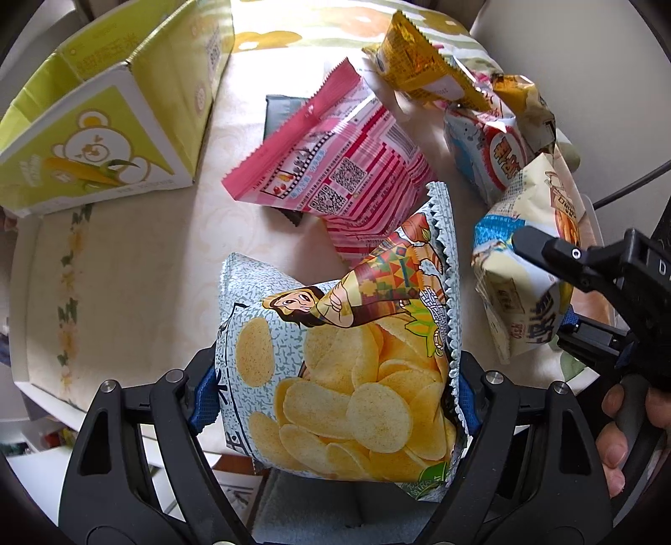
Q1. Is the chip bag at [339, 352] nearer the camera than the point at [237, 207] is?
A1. yes

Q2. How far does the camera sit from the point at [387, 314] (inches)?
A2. 3.0in

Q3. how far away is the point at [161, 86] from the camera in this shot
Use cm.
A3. 10.2cm

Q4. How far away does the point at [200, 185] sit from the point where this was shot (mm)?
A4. 198mm

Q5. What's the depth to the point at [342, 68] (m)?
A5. 0.139m

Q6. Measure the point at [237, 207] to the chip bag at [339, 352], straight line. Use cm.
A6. 16.2cm

